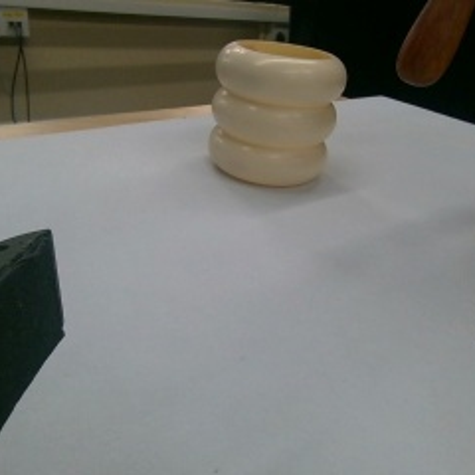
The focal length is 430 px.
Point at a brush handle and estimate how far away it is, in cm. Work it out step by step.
Location: (436, 32)
Opposite edges: (411, 26), (455, 48)
Size in pixels = sqrt((455 - 411)**2 + (48 - 26)**2) = 49 px
True size ~ 2.9 cm
Distance = focal length * true size / size in pixels = 430 * 2.9 / 49 = 25.4 cm
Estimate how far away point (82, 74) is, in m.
1.524
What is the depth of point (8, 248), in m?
0.080
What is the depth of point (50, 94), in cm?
149.1
